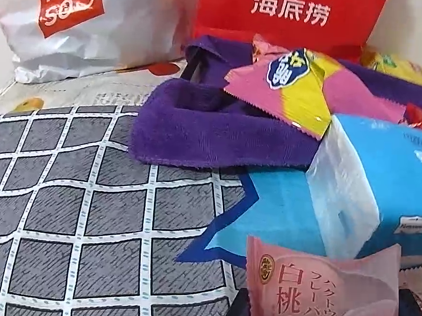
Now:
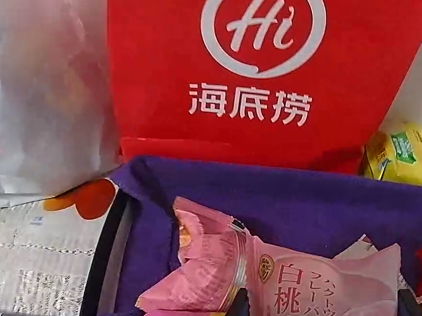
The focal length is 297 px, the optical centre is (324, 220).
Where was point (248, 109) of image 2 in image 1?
[290, 12]
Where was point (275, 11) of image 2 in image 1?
out of view
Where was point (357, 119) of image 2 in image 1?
[357, 24]
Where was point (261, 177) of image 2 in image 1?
hidden
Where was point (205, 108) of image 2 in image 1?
[262, 9]
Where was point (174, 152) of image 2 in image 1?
[234, 39]
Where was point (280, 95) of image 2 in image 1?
[311, 5]
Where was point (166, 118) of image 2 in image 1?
[234, 14]
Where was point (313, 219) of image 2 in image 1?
hidden
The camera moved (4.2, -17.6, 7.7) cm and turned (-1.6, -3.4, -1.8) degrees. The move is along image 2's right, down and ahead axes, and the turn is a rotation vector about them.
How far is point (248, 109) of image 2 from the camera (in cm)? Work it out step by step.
In image 1: (290, 12)
Lens distortion: too large to triangulate
Depth by eye ≈ 21.1 cm
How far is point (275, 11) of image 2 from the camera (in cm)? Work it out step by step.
In image 1: out of view, so can't triangulate
Depth by eye ≈ 15.5 cm
